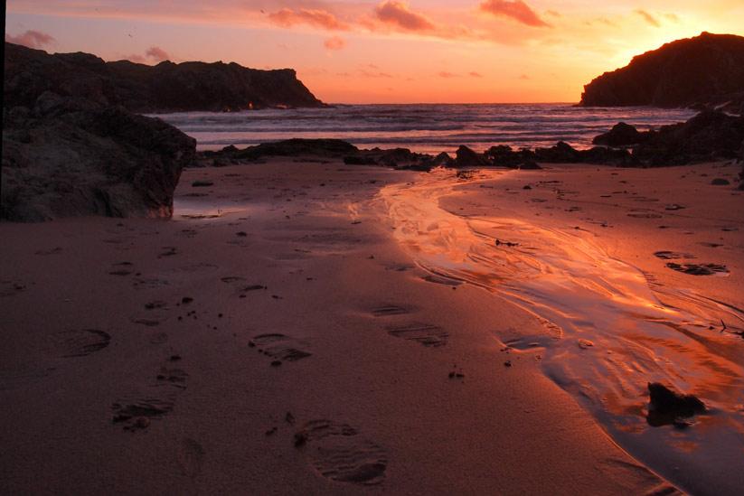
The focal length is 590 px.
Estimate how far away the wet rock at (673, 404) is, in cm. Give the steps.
Opposite edges: (647, 405), (706, 406)
True size ≈ 24.2 cm
Size in the image = √((706 - 647)² + (406 - 405)²) = 59 px
Depth = focal length × true size / size in the image = 590 × 24.2 / 59 = 242.0 cm
